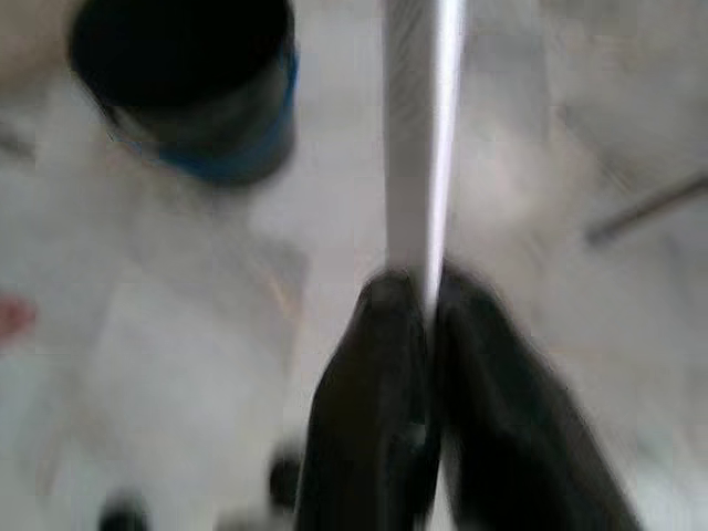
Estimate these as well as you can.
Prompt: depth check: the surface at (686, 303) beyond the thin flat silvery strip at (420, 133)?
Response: Yes

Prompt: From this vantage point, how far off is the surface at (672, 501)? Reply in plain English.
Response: Looking through the camera, the surface at (672, 501) is about 69.1cm away.

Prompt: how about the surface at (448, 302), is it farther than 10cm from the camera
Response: No

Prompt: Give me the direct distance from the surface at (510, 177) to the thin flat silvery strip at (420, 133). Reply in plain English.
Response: distance from the surface at (510, 177) to the thin flat silvery strip at (420, 133) is roughly 83.3cm

